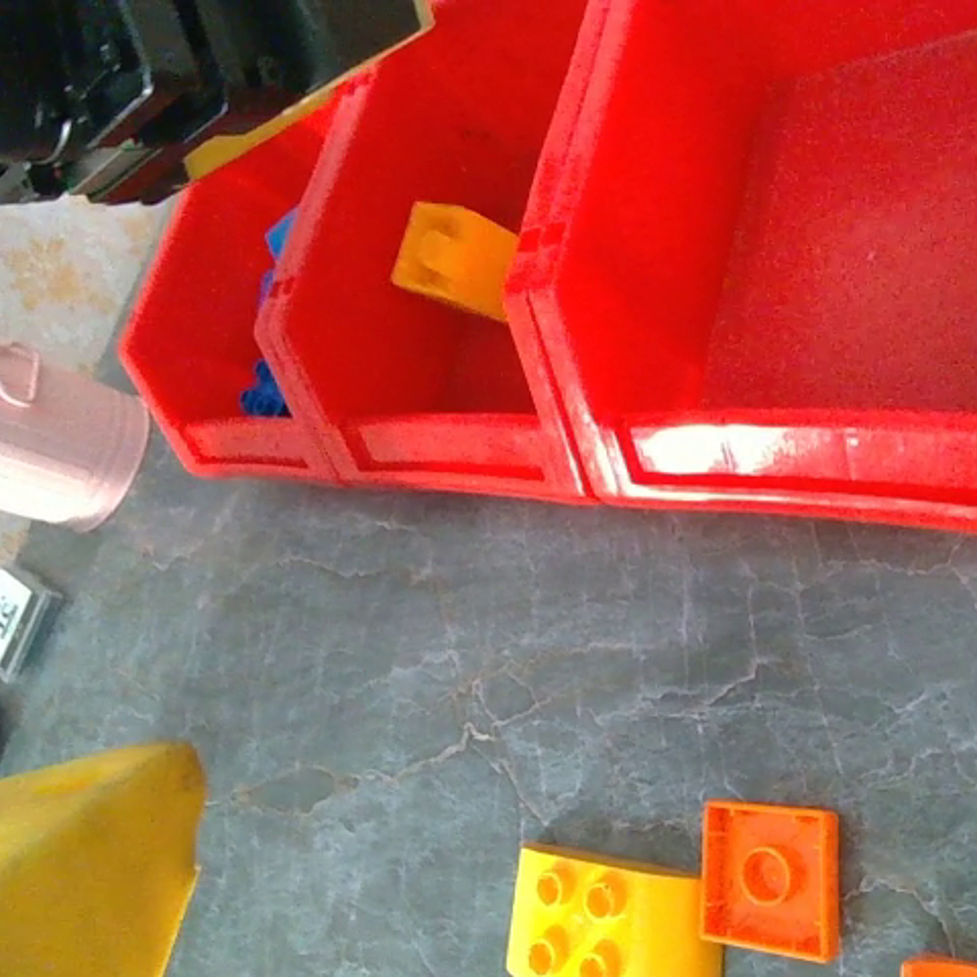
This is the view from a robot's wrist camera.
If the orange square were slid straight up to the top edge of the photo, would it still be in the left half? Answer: no
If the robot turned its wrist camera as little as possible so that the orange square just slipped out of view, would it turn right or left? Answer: left
